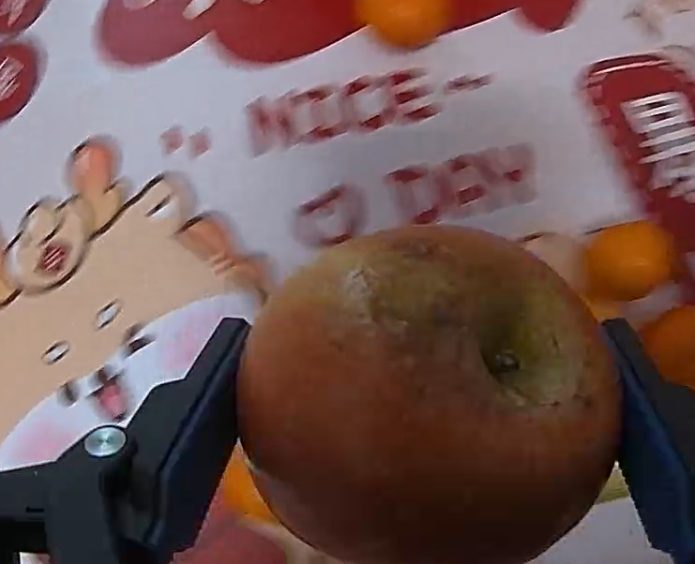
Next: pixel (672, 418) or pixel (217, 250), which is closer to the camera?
pixel (672, 418)
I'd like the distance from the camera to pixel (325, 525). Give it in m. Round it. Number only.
0.08
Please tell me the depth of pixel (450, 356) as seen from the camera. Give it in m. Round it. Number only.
0.08
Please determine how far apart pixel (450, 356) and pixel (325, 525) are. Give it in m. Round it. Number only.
0.03
